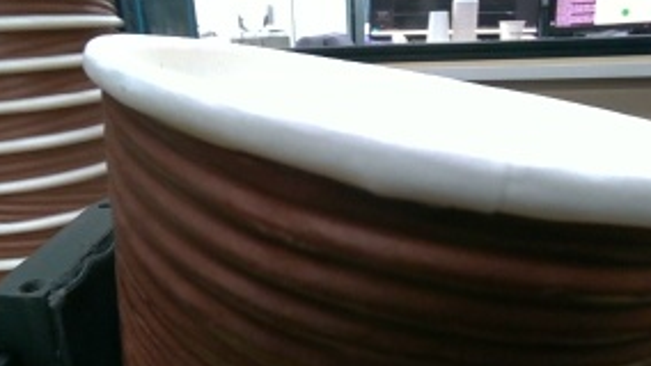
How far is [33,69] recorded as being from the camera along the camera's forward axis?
17.9 cm

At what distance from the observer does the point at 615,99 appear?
1417 millimetres

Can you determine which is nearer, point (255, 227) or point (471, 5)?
point (255, 227)

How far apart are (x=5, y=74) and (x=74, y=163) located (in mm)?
39

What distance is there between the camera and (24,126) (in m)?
0.18

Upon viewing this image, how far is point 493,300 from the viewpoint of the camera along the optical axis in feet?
0.14

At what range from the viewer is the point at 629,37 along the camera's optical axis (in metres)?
1.02

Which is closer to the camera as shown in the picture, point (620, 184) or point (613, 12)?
point (620, 184)

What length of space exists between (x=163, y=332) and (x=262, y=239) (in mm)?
21

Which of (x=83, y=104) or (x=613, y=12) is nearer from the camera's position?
(x=83, y=104)

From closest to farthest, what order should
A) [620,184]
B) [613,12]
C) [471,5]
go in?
[620,184] < [471,5] < [613,12]

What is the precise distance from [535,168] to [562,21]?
6.399ft

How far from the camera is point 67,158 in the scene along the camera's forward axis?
193 millimetres

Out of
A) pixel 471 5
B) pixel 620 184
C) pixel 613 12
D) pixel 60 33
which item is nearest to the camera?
pixel 620 184

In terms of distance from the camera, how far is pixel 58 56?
0.607ft

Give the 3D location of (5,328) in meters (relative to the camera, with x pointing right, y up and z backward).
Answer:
(-0.041, -0.019, -0.063)

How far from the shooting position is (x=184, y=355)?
0.181 feet

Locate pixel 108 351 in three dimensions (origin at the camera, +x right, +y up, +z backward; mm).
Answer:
(-32, -25, -74)

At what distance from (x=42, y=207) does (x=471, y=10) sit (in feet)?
4.91

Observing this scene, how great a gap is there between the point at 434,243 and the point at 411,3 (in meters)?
1.87

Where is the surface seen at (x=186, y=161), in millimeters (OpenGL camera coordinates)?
(-13, 2, -46)

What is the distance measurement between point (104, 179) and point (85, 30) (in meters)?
0.06

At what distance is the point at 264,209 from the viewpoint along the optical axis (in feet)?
0.14
